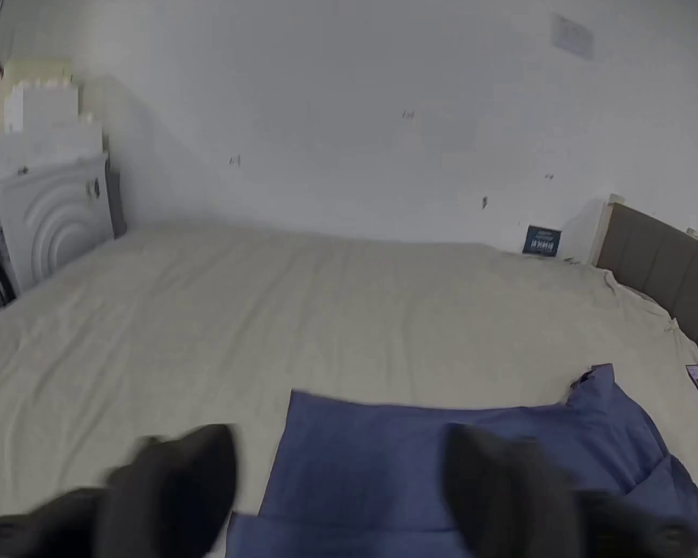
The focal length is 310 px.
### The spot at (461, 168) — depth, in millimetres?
approximately 1049mm

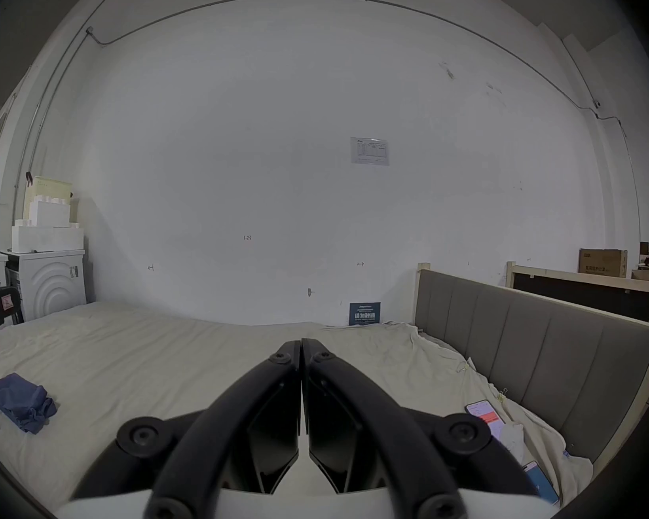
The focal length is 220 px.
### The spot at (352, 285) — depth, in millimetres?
approximately 1207mm

